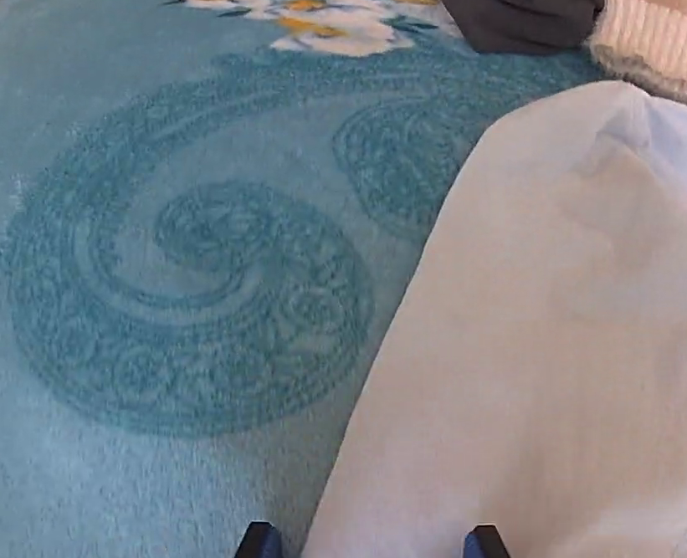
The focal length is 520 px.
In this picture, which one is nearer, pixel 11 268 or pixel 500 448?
pixel 500 448

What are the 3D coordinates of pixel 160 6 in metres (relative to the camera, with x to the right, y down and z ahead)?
(-0.122, -0.193, 0.301)

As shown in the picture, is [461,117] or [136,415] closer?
[136,415]

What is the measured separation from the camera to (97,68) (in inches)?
9.77

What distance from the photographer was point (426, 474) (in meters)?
0.12

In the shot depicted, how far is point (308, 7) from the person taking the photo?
0.992 ft

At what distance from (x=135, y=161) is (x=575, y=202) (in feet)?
0.56

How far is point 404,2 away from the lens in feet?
1.04

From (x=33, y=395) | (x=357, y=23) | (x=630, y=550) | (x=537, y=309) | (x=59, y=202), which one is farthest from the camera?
(x=357, y=23)

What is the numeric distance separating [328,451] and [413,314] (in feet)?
0.16

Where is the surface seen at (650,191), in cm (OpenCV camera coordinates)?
(11.9, -4.1, 17.6)

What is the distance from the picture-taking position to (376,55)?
0.870 ft

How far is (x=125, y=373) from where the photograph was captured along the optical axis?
0.14m

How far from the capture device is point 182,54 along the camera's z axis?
0.26m

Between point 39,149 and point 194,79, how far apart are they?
0.08m

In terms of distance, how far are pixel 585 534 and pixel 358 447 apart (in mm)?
66

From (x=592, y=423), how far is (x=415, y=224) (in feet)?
0.30

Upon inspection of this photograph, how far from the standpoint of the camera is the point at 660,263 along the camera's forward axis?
159 mm

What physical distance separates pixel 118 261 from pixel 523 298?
134 mm

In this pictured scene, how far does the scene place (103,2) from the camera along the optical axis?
309 millimetres

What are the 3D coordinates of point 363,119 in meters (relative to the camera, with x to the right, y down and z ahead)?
(0.008, -0.073, 0.224)

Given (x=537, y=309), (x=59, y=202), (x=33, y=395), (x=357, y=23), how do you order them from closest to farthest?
(x=33, y=395) → (x=537, y=309) → (x=59, y=202) → (x=357, y=23)

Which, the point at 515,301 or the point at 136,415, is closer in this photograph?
the point at 136,415
